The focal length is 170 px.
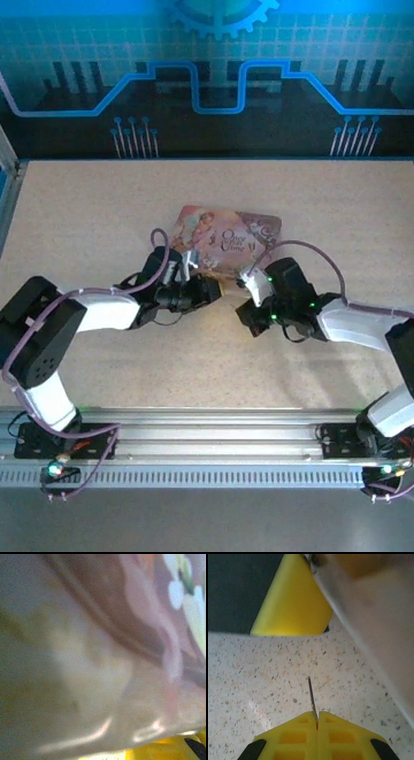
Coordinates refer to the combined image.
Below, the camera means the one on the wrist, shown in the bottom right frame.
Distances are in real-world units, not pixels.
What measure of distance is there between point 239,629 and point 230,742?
130 mm

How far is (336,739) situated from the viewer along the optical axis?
0.238ft

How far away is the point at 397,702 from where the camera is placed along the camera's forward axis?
119 mm

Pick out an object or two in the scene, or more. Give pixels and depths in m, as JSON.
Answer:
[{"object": "key", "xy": [312, 693], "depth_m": 0.141}]

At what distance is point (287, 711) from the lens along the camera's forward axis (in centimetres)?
14.2

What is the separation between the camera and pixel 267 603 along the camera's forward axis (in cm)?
6.2

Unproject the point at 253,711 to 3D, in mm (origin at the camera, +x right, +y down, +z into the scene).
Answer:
(-52, 49, 151)

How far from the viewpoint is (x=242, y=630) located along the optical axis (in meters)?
0.06

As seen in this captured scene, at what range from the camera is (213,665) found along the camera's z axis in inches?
7.15

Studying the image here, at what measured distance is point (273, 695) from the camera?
0.494ft

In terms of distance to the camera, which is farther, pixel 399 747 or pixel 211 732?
pixel 211 732

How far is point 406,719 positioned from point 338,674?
0.06m

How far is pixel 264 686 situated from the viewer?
15.6cm

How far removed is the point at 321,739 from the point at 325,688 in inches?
3.00

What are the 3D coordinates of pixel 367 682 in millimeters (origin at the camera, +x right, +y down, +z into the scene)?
(44, 20, 131)

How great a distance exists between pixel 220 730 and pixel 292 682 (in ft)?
0.27

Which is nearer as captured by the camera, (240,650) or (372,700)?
(372,700)

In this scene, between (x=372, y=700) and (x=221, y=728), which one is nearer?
(x=372, y=700)
